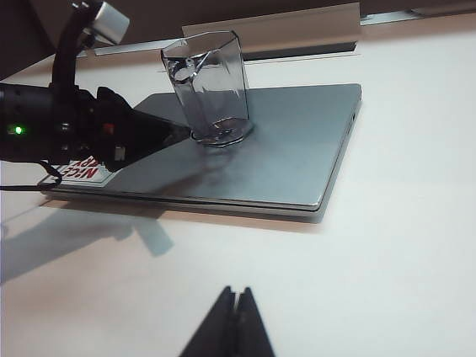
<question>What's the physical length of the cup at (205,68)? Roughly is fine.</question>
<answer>12 centimetres</answer>
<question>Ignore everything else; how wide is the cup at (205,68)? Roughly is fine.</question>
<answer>7 centimetres</answer>
